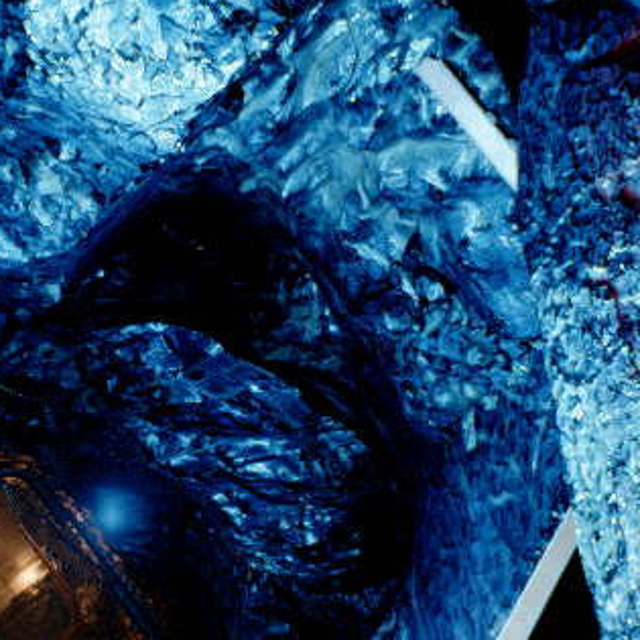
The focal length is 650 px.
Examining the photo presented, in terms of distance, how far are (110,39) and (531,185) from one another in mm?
1389

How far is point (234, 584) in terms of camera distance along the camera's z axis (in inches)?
376

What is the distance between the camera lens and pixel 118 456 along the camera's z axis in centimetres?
995

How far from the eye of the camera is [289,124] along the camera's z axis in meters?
3.37

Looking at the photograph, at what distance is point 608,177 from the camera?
5.76ft

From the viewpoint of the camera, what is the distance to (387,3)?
266 centimetres

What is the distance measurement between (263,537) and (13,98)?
4.62m

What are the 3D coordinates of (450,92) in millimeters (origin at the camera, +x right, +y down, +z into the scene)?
(483, -901, 2773)

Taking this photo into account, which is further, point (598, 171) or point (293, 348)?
point (293, 348)

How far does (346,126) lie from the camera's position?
342 centimetres

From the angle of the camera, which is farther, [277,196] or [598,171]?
[277,196]

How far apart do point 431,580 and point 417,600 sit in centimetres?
20

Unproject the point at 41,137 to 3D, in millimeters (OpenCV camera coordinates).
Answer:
(-1267, -829, 2795)

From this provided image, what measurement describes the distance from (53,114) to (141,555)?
10.7 m

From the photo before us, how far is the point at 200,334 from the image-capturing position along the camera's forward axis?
19.7ft

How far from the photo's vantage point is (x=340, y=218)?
4148mm

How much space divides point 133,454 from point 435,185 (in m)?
7.59

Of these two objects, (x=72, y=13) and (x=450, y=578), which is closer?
(x=72, y=13)

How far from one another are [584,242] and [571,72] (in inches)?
18.8

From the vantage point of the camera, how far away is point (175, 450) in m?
5.97

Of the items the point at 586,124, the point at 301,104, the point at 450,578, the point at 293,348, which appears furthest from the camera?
the point at 293,348

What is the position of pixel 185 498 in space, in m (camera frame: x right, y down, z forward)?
(-2.06, 2.70, 9.48)

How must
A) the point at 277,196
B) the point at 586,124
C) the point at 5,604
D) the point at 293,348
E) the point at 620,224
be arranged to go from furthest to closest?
the point at 5,604 → the point at 293,348 → the point at 277,196 → the point at 586,124 → the point at 620,224
